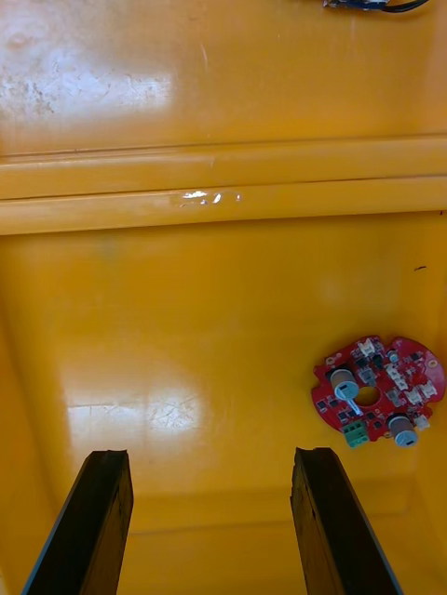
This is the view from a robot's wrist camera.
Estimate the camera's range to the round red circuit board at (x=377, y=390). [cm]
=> 26.6
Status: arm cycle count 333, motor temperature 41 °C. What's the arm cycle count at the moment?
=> 333 cycles
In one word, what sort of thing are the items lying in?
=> Bin
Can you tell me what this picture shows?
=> A gripper's two dark fingers reach over a yellow bin with a red circuit board lying on the right side, and part of another yellow bin is visible beyond it.
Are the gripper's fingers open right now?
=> Yes, the two fingers are spread apart.
